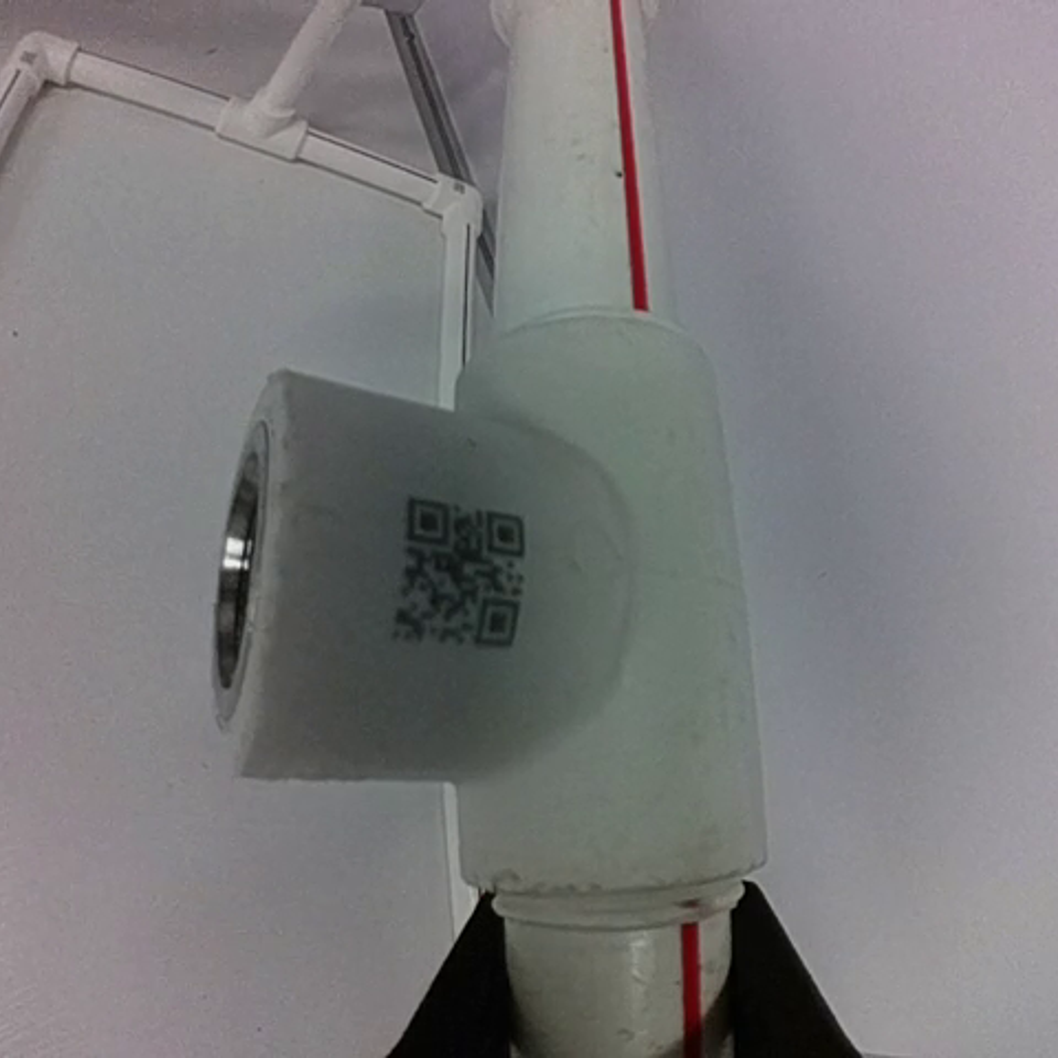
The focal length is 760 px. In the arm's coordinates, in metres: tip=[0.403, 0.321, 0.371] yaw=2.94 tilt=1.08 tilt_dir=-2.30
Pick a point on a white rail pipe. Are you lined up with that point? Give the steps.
White rail pipe: pixel (602, 970)
Where the gripper would land, going straight down: (165, 823)
Error right in the image ≈ -0.022 m, ignoring height (the point only appears right of the landing spot because of the viewpoint)
Error up in the image ≈ -0.004 m
Image right, in the arm's axes = (cos(yaw), sin(yaw)) = (cos(2.94), sin(2.94)) = (-0.980, 0.200)
Image up, in the arm's axes = (-sin(yaw), cos(yaw)) = (-0.200, -0.980)
Move = error right × image right + error up × image up = -0.022 × (-0.980, 0.200) + (-0.004) × (-0.200, -0.980) = (0.022, 0.000) m
Target = tip + move = (0.403, 0.321) + (0.022, 0.000) = (0.425, 0.321) m
Distance to move = √(0.022² + 0.000²) = 0.022 m
Lined up (within 0.02 m)? 0.022 ≥ 0.02, so no
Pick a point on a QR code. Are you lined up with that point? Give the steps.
QR code: pixel (461, 576)
Where the gripper would land, going straight down: (165, 823)
Error right in the image ≈ -0.044 m, ignoring height (the point only appears right of the landing spot because of the viewpoint)
Error up in the image ≈ 0.032 m
Image right, in the arm's axes = (cos(yaw), sin(yaw)) = (cos(2.94), sin(2.94)) = (-0.980, 0.200)
Image up, in the arm's axes = (-sin(yaw), cos(yaw)) = (-0.200, -0.980)
Move = error right × image right + error up × image up = -0.044 × (-0.980, 0.200) + 0.032 × (-0.200, -0.980) = (0.037, -0.040) m
Target = tip + move = (0.403, 0.321) + (0.037, -0.040) = (0.440, 0.281) m
Distance to move = √(0.037² + (-0.040)²) = 0.054 m
Lined up (within 0.02 m)? 0.054 ≥ 0.02, so no
